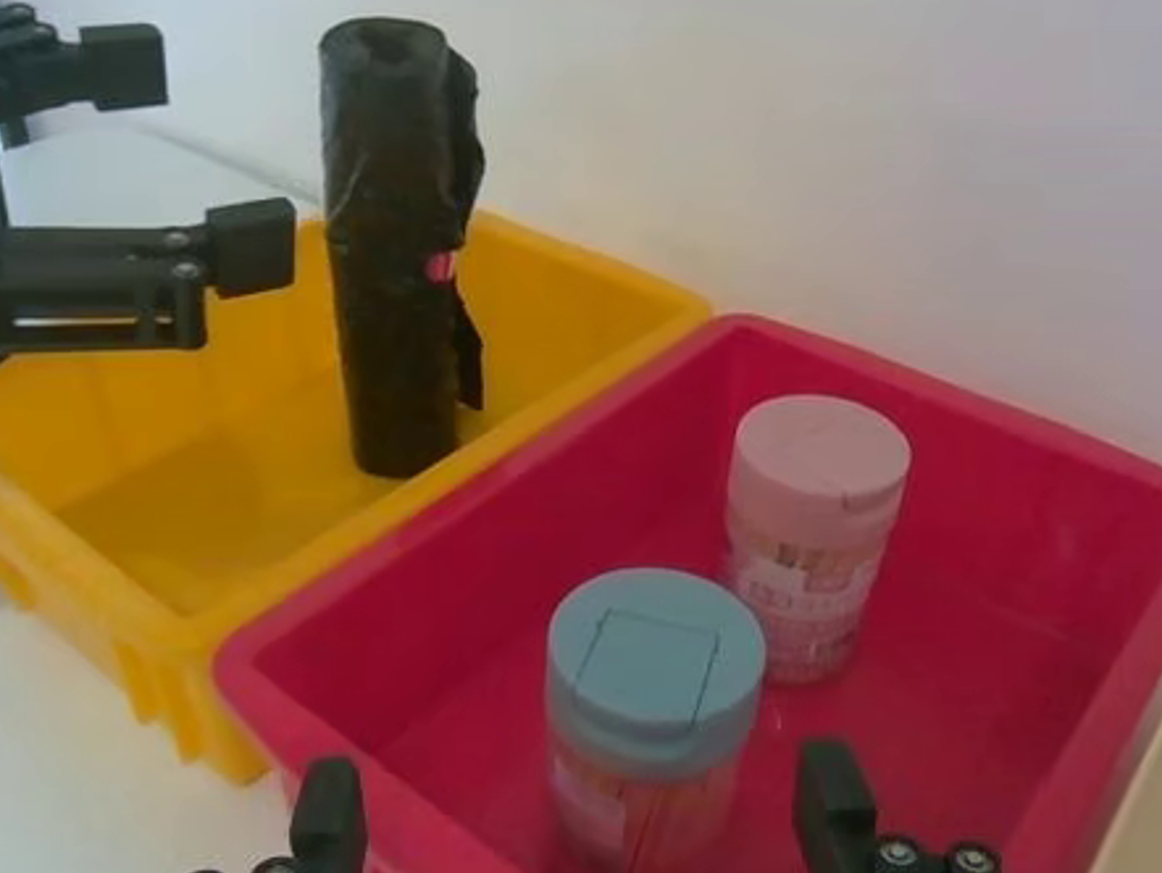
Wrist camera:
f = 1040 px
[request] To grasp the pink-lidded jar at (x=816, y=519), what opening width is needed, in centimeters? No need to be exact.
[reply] Probably around 5 cm.
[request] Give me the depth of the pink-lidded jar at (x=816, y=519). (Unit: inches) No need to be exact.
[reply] The pink-lidded jar at (x=816, y=519) sits about 11 in away.
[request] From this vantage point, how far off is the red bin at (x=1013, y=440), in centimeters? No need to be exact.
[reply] Close to 33 cm.
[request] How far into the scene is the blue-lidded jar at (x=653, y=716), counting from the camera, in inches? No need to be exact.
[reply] 8 in or so.
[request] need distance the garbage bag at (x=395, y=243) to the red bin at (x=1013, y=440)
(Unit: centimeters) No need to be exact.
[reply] I get 21 cm.
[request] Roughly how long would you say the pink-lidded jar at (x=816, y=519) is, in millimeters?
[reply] Around 78 mm long.
